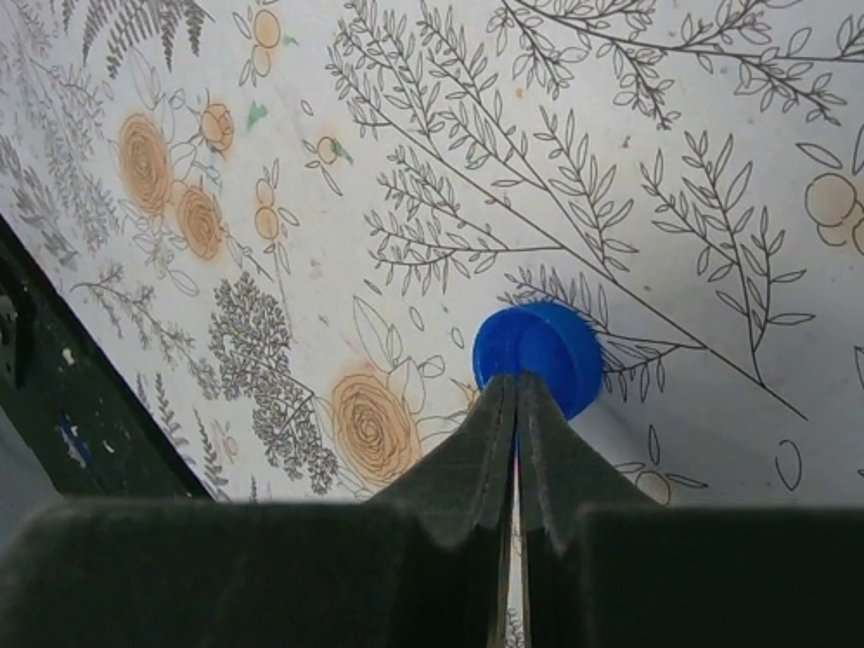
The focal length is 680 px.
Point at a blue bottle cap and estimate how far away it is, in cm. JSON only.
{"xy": [541, 336], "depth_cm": 15.8}
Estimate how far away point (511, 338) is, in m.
0.163
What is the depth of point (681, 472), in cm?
15.5
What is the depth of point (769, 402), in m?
0.139
